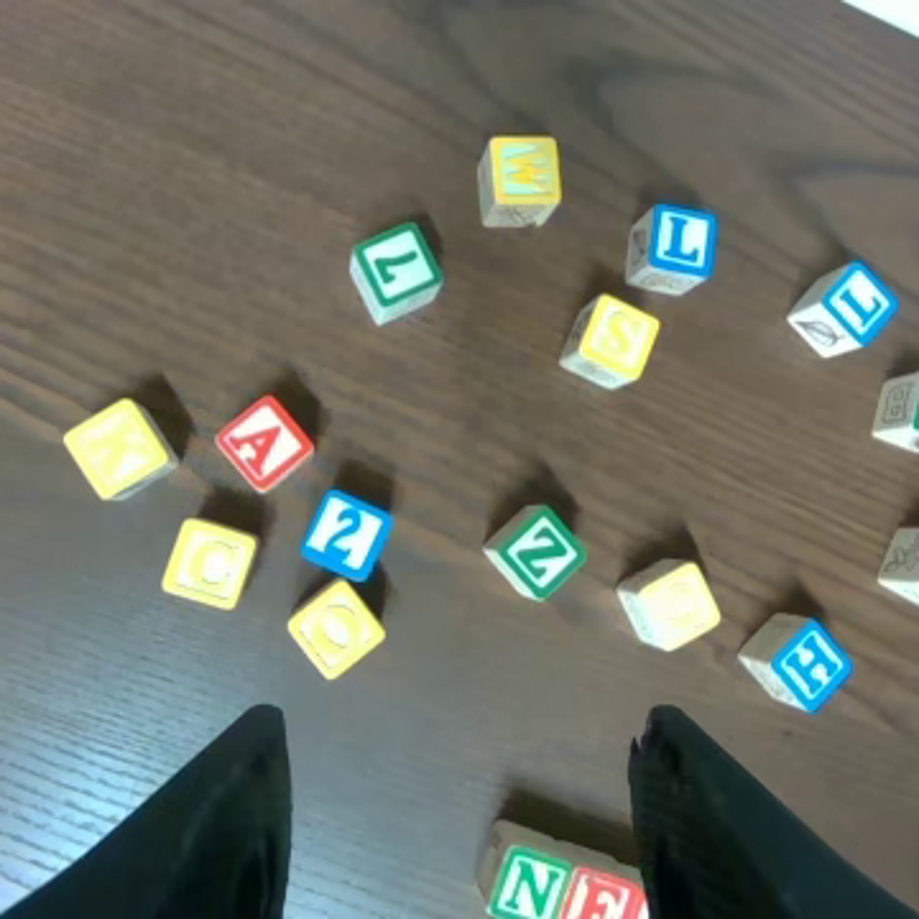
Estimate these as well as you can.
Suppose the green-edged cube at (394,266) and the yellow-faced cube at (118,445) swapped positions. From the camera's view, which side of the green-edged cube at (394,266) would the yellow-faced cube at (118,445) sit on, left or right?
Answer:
right
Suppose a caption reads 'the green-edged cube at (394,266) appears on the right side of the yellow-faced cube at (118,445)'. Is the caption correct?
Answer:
yes
